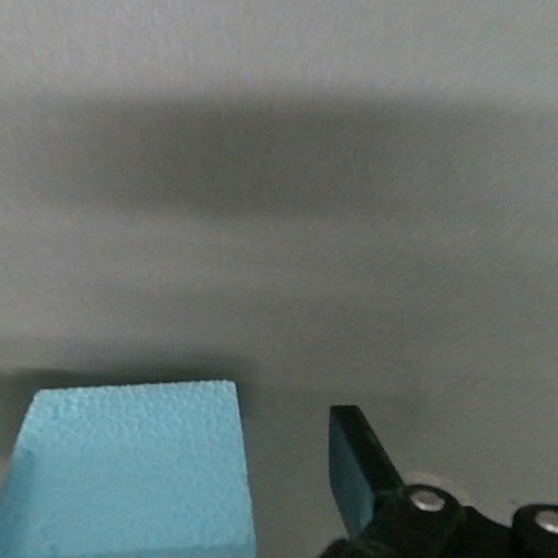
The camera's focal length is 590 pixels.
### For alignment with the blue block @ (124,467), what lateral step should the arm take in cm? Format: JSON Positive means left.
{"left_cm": 0.7}

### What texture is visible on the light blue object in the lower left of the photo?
Its surface has a fine, pebbled texture.

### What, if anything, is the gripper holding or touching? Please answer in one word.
Nothing

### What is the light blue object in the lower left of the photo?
It is a block.

